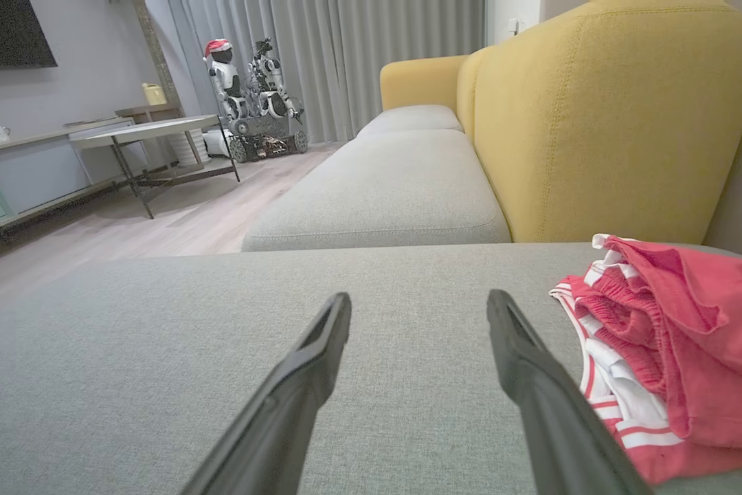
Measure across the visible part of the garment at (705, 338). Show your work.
Real size ≈ 15.2 cm
Endpoints: (694, 251), (722, 471)
Size in the image = √((722 - 694)² + (471 - 251)²) = 222 px
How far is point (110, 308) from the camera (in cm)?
40.0
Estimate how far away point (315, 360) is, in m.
0.081
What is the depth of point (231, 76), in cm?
314.7
